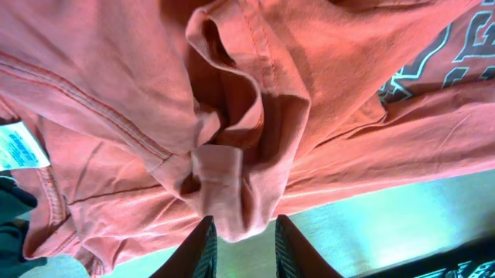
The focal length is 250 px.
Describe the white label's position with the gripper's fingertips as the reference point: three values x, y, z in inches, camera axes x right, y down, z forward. (-5.2, -1.0, 2.1)
